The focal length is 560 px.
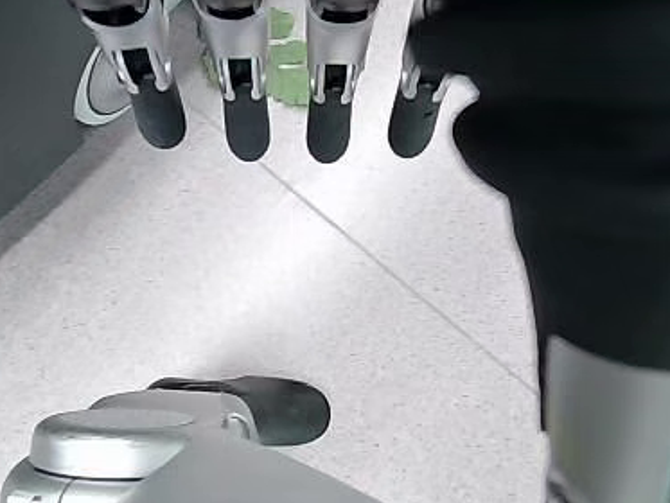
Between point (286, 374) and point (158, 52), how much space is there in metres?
0.543

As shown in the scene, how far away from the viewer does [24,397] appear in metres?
0.607

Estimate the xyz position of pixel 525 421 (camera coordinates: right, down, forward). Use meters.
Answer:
(0.235, 0.210, 0.682)

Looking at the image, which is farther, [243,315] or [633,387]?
[243,315]

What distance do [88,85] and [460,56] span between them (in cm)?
59.2

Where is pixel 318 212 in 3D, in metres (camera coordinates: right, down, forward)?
(-0.021, -0.048, 0.739)

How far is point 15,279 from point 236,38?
24.16 inches

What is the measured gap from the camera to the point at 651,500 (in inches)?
2.72

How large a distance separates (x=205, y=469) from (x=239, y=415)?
125 millimetres

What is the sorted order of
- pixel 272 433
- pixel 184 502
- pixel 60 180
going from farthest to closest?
1. pixel 60 180
2. pixel 272 433
3. pixel 184 502

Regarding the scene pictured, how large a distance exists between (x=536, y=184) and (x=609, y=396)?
1.09 inches

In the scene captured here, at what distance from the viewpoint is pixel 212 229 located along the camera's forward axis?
709 mm

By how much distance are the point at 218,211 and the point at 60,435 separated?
538 mm

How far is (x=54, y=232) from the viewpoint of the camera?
678mm

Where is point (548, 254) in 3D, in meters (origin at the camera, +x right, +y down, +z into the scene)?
(0.025, 0.001, 0.067)

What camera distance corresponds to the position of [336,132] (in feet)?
0.634

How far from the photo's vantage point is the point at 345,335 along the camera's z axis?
68.7 cm

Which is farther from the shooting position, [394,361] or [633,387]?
[394,361]

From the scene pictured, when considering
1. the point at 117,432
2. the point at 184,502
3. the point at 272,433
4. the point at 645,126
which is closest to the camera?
the point at 645,126

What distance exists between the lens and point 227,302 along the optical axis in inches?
26.70

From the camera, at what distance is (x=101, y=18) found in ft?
0.427

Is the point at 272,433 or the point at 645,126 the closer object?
the point at 645,126

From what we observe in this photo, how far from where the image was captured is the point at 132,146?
73.3 centimetres
